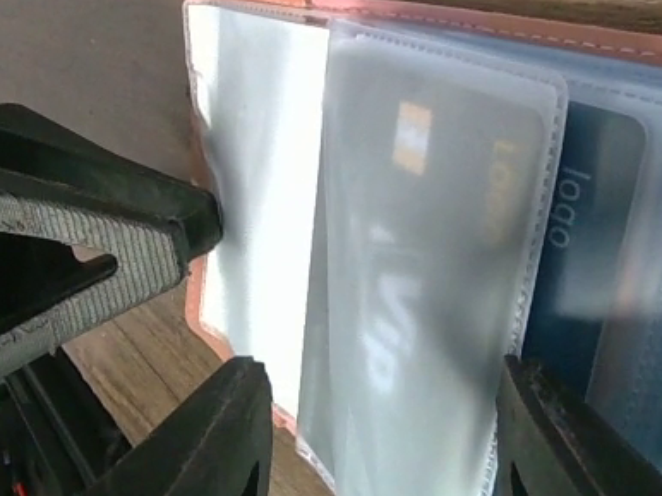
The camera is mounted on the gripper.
To line the gripper up with the blue card located at [592, 242] along the image's horizontal axis, should it move left or right? Return JSON.
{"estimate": "right"}
in the frame, does the blue card located at [592, 242] sit left or right of the grey card located at [429, 260]? Return JSON.
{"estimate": "right"}
